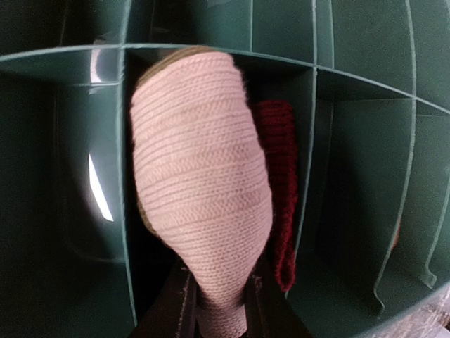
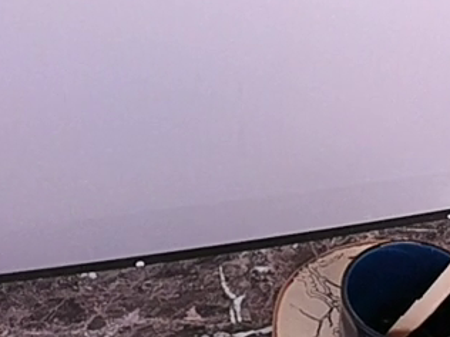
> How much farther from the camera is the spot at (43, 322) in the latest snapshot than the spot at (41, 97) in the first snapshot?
308 millimetres
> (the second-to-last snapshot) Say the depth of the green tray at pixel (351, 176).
approx. 126 millimetres
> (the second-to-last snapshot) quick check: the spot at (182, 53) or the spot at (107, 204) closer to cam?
the spot at (182, 53)
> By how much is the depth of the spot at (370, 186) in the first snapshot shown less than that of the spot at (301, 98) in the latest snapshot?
307 millimetres
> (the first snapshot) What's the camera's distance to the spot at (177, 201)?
approx. 62 millimetres
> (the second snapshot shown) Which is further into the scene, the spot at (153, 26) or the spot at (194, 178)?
the spot at (194, 178)
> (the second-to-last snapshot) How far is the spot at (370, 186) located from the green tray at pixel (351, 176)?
approx. 16 millimetres
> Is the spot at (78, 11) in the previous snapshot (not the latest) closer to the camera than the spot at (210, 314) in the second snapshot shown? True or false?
true
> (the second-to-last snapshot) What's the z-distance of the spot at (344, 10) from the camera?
approx. 123 millimetres
